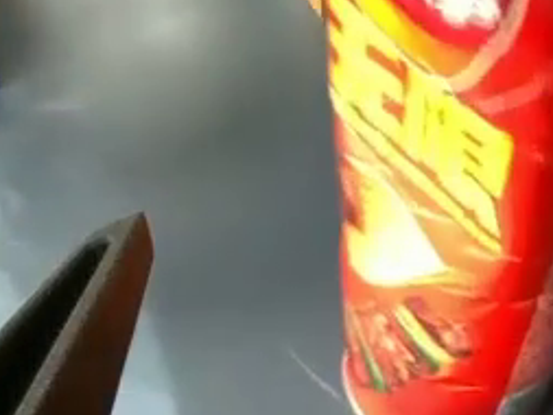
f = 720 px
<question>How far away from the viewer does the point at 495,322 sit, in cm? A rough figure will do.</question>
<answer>15</answer>
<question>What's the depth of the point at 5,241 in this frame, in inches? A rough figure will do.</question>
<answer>11</answer>
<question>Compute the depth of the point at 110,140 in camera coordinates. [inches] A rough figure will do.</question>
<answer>13</answer>
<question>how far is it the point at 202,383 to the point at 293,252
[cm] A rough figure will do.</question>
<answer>6</answer>
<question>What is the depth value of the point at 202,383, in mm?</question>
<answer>238</answer>
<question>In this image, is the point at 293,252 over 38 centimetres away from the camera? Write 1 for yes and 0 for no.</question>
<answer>0</answer>
